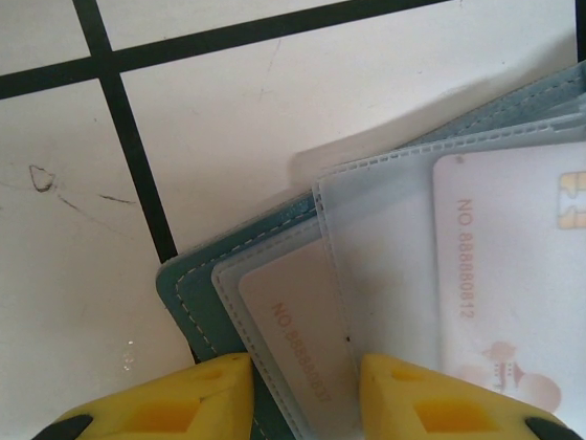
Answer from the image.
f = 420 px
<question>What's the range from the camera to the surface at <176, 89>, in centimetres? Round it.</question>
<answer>8cm</answer>
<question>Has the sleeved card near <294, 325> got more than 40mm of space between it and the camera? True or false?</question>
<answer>true</answer>
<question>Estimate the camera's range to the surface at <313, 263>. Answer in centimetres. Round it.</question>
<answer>9cm</answer>
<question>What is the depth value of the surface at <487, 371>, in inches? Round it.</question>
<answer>4in</answer>
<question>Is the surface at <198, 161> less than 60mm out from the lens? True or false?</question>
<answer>false</answer>
